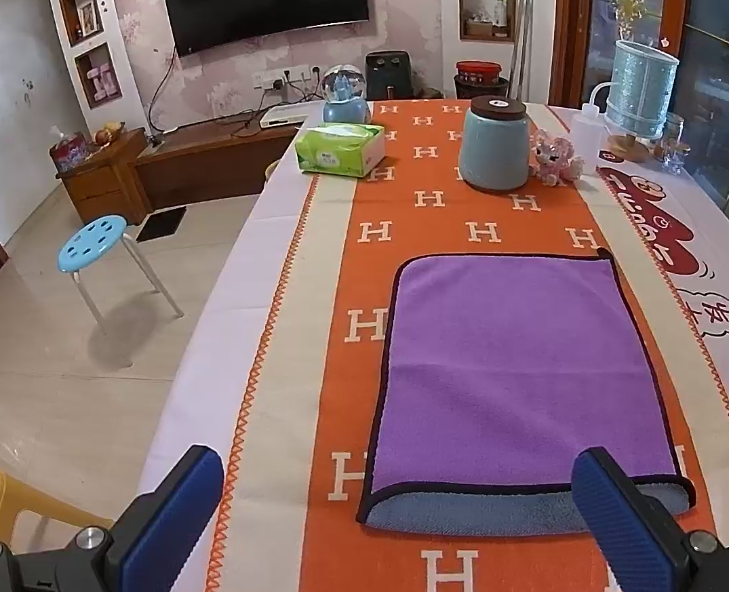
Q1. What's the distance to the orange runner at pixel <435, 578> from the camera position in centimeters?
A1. Roughly 26.2 cm from the viewpoint.

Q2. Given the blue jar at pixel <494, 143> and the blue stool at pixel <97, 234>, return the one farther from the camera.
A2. The blue stool is deeper.

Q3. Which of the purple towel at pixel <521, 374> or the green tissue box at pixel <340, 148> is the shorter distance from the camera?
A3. I'd say the purple towel.

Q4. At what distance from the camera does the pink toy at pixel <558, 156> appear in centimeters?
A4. 61.4 cm from the camera.

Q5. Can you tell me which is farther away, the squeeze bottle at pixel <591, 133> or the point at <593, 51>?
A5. The farther one is the point at <593, 51>.

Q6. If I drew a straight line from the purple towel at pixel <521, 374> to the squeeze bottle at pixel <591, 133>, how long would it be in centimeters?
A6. My estimate is 50.0 cm.

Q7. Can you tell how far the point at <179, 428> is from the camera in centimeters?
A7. The depth is 38.4 cm.

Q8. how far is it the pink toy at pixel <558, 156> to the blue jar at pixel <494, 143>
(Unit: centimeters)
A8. Roughly 13.0 cm.

